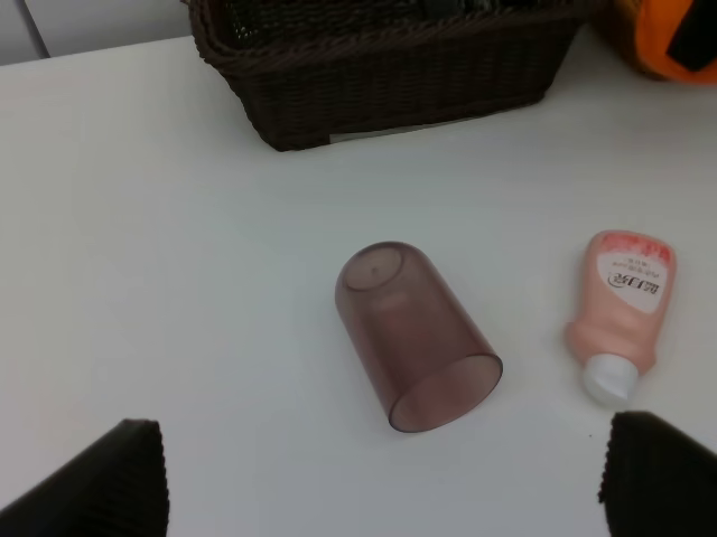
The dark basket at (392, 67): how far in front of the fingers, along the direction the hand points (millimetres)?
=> about 366 millimetres
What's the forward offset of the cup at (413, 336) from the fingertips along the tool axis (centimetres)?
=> about 19.1 centimetres
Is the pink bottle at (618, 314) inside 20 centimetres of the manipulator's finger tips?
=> nope
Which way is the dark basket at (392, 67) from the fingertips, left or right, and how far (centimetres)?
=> right by 1.7 centimetres
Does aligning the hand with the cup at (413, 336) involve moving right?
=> yep
